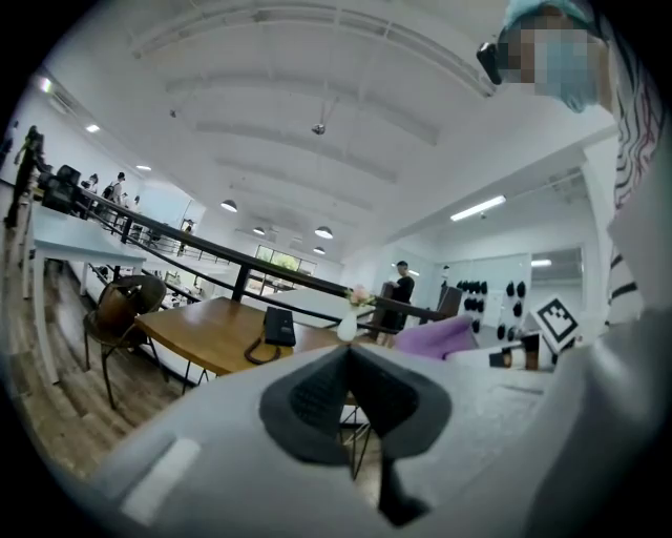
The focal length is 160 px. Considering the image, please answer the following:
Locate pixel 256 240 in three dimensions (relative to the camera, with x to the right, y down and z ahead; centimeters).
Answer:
(-374.1, -125.1, 642.7)

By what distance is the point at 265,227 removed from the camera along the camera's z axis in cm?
628.5

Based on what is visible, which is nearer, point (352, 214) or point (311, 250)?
point (352, 214)

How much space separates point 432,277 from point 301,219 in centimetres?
511.1

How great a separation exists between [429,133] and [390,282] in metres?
2.928

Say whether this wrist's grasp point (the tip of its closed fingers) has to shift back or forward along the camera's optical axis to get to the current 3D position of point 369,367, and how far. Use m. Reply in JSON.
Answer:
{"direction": "back", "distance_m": 0.025}

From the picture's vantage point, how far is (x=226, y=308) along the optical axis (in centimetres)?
81.5

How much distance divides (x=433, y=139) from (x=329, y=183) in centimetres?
294.6

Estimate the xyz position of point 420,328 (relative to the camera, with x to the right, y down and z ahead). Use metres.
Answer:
(0.115, 0.088, 0.212)

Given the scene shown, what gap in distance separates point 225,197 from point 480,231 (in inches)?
331.47

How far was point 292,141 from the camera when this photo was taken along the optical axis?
10.310 feet

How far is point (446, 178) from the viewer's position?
1.863 meters

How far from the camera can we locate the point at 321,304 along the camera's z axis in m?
2.770

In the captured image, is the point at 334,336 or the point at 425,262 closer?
the point at 334,336

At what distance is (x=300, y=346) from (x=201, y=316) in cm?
50.2

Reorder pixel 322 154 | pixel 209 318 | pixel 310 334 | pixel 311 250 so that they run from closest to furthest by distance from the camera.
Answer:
pixel 209 318 → pixel 310 334 → pixel 322 154 → pixel 311 250

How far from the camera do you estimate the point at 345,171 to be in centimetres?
378.8

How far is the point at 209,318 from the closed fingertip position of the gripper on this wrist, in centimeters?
82.2

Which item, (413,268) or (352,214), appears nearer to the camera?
(413,268)

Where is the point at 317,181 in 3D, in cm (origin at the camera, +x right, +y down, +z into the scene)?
(-72.1, -257.8, 431.6)

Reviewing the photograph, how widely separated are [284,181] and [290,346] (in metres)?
5.089

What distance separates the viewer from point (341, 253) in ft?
21.256

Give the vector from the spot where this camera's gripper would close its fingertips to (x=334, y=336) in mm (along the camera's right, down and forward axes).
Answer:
(-59, 401, 899)

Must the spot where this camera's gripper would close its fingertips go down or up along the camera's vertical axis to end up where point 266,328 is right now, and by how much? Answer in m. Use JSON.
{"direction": "down", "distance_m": 0.219}

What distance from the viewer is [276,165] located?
393.4 centimetres

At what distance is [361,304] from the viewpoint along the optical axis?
961 mm

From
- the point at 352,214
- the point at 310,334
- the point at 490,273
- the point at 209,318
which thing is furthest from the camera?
the point at 352,214
